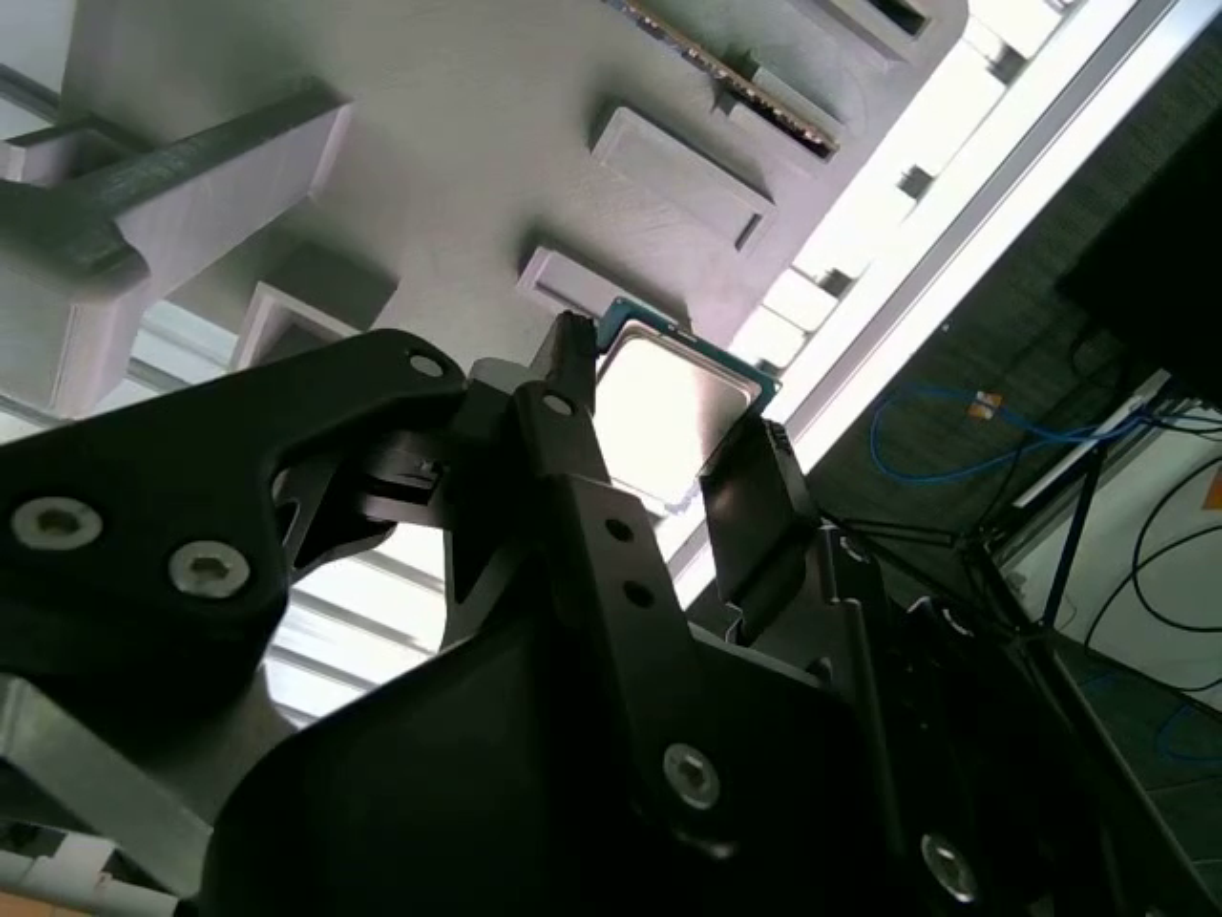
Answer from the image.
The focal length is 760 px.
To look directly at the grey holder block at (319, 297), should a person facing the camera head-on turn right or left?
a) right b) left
a
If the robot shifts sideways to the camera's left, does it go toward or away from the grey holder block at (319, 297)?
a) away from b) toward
b
